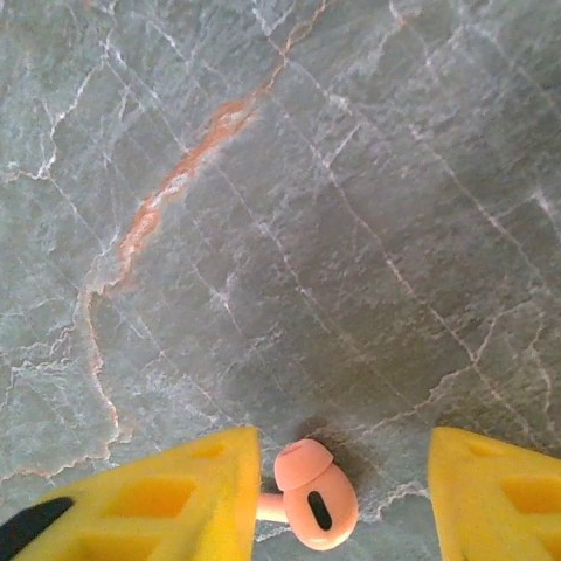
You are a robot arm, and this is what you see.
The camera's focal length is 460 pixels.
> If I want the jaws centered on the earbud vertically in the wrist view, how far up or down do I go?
down by 0.013 m
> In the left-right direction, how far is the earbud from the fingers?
left by 0.006 m
